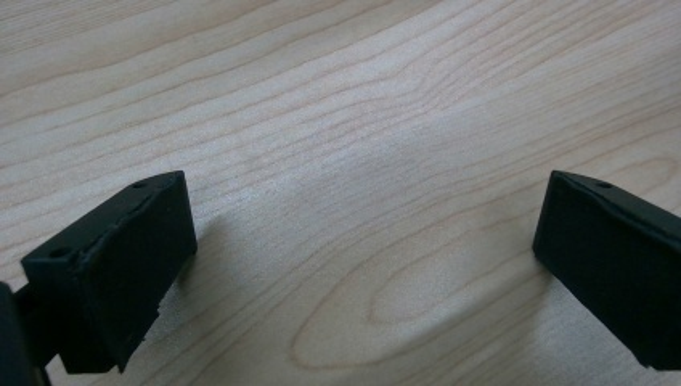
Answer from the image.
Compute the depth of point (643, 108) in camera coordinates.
0.112 m
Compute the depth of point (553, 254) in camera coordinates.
0.081 m
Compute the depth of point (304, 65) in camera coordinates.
0.116 m
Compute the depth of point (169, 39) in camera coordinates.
0.120 m
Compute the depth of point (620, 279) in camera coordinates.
0.064 m
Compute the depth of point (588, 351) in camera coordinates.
0.084 m
